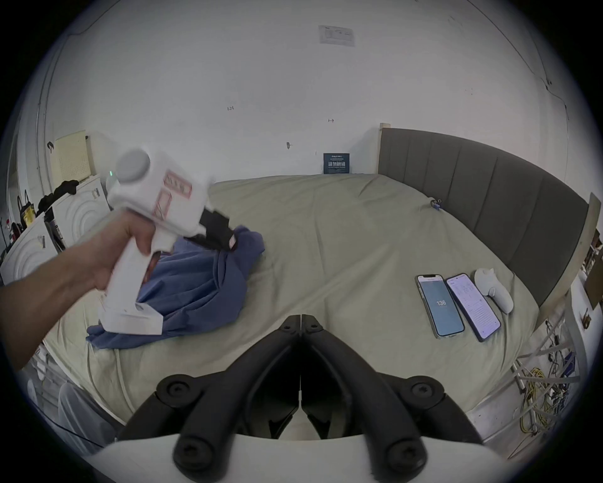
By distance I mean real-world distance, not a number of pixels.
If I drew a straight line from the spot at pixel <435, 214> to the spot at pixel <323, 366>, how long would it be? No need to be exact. Approx. 64 cm
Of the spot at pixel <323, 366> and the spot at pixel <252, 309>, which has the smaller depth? The spot at pixel <323, 366>
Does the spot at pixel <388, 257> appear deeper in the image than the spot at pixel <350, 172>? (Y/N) N
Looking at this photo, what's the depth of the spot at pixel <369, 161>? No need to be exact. Approx. 110 cm
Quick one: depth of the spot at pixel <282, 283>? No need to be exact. Approx. 34 cm
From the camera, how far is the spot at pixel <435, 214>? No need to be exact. Approx. 49 cm
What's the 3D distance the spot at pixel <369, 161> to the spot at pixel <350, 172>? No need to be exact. Approx. 16 cm
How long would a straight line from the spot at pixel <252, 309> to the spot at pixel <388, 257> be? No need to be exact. Approx. 31 cm
